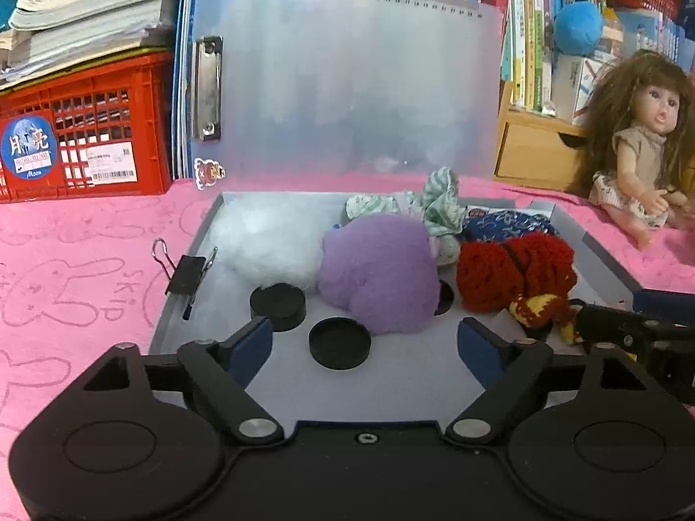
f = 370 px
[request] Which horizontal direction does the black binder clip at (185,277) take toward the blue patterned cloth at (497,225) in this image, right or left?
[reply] Right
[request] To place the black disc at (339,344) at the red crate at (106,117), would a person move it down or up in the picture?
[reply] Up
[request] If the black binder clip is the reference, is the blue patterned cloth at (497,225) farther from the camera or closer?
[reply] Farther
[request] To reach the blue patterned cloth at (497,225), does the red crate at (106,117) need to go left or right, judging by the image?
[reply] Right
